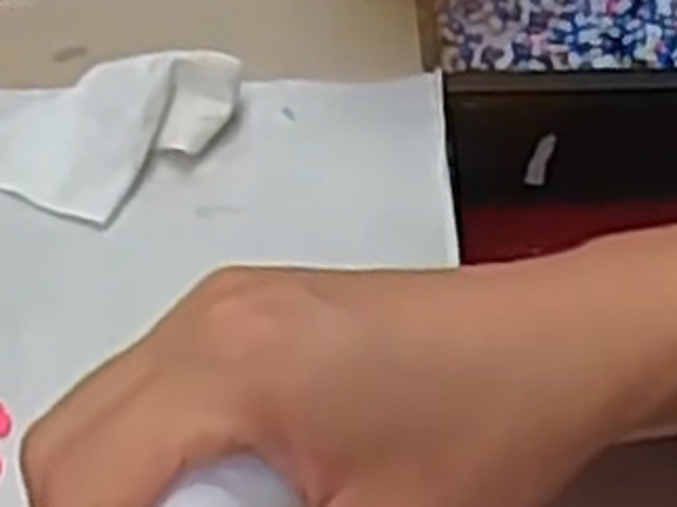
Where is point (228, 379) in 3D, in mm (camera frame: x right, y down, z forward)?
(-19, 21, 240)

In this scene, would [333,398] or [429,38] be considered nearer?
[333,398]

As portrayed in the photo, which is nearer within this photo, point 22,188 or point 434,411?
point 434,411

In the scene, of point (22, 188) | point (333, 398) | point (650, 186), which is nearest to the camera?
point (333, 398)

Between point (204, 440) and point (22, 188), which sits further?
point (22, 188)

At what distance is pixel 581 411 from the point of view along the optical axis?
251 millimetres

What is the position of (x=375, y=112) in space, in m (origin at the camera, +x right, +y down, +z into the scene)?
(0.011, -0.041, 0.419)

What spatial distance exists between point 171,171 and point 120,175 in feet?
0.05

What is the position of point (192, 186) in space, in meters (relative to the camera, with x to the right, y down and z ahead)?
(-0.041, -0.019, 0.398)

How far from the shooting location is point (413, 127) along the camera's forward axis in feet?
1.34

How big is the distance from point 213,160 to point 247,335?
17.0 cm

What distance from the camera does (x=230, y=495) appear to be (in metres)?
0.24

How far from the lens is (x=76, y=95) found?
427 mm

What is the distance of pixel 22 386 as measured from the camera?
0.34 meters

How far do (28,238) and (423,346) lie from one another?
0.561ft

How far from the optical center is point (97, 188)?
393mm

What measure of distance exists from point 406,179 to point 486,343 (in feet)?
0.47

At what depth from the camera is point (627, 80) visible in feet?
2.29

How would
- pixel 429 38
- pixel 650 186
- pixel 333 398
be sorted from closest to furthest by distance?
pixel 333 398 → pixel 429 38 → pixel 650 186

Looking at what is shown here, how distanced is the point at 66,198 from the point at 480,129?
37.0 centimetres

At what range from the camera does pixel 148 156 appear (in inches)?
15.70

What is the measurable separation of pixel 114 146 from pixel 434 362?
0.18 meters

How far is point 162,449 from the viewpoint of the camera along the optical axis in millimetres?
243
